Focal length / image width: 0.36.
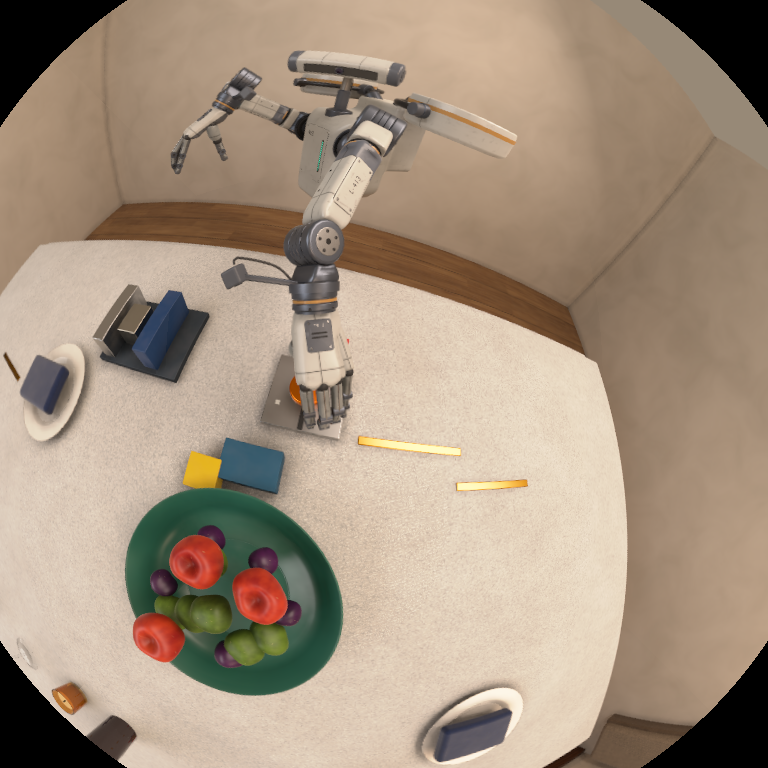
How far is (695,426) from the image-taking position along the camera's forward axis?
1.01m

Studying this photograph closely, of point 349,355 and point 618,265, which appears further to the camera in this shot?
point 618,265

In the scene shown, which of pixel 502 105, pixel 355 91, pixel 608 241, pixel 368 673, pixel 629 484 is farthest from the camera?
pixel 608 241

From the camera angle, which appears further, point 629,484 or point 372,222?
point 372,222

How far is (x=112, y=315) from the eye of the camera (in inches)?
15.17

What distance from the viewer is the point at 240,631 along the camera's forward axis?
0.22m

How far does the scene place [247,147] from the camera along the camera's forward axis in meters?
1.46

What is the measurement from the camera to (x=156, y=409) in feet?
1.38

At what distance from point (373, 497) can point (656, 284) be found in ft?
8.90

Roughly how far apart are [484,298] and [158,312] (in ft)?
7.21

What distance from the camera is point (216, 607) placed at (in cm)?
19.9

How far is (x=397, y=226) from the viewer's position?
214.0 cm

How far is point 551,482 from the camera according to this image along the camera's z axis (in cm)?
59.0

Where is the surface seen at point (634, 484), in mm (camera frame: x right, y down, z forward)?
(1929, 774, 1427)

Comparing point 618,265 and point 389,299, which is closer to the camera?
point 389,299

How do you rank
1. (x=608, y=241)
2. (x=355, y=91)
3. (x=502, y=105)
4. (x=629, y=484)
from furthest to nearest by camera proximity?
(x=608, y=241) → (x=629, y=484) → (x=502, y=105) → (x=355, y=91)

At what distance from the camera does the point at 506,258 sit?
225.3 cm

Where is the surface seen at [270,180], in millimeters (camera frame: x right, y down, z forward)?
(-949, -1702, 1759)

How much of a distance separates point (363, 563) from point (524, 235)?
2.60 metres

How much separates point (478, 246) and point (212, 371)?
2.41 meters

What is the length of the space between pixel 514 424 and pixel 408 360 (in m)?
0.31

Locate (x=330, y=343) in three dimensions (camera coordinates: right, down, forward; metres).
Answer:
(-0.066, -0.050, 0.337)

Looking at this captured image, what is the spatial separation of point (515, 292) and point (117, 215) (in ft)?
13.76
